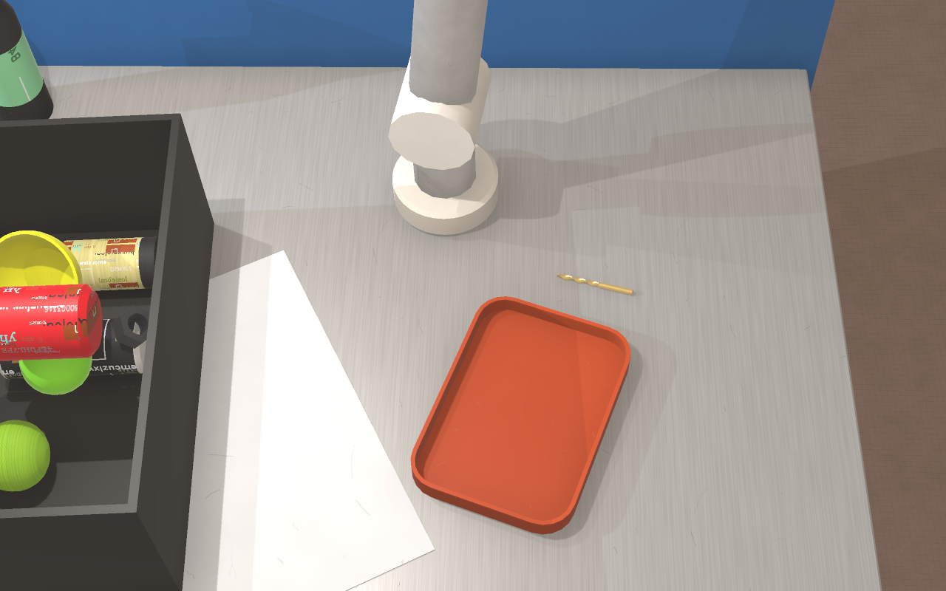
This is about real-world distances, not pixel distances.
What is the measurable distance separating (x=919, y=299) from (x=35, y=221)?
4.297 feet

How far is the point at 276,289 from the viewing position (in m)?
1.343

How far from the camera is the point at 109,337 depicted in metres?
1.251

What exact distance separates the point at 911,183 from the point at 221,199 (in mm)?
1229

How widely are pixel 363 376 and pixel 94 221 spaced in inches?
12.94

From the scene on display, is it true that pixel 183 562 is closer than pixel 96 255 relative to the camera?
Yes

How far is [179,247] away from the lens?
122.2 cm

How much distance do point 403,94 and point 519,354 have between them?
270 millimetres

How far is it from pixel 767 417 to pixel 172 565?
21.64 inches

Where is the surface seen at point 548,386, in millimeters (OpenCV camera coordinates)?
(71, 86, 1272)

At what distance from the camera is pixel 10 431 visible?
3.897ft

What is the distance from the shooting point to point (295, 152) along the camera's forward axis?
144.1 centimetres

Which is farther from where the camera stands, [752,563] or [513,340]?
[513,340]

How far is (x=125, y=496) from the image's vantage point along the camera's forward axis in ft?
4.000

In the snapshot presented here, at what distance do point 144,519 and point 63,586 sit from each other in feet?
0.487

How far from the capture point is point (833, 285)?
133.1 cm

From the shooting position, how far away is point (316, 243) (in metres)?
1.374

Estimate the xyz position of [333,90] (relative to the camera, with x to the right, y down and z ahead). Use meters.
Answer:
(-0.153, -0.226, 1.489)

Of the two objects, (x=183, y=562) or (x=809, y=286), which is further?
(x=809, y=286)

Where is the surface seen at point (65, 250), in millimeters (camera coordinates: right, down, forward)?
(-352, -39, 1170)

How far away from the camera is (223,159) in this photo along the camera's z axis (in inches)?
56.63
